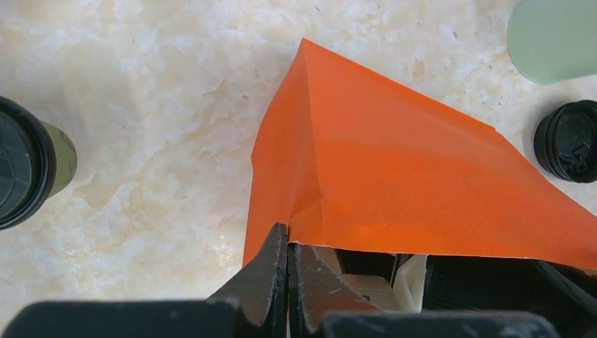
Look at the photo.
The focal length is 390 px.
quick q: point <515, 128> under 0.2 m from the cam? Nope.
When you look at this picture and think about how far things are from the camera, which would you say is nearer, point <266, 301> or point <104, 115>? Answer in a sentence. Point <266, 301> is the nearer one.
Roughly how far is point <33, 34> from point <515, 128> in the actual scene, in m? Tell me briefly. About 0.505 m, straight-line.
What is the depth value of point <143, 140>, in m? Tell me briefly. Maybe 0.364 m.
